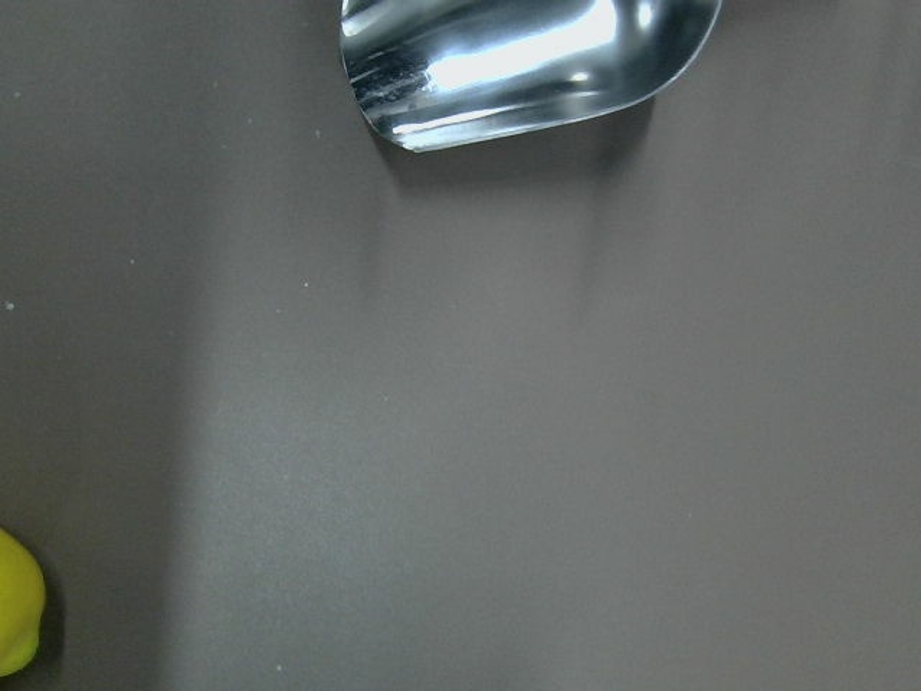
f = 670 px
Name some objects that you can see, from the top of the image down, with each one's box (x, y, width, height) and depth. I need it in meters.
1. metal scoop: [341, 0, 380, 151], 0.271 m
2. yellow lemon: [0, 528, 45, 149], 0.257 m

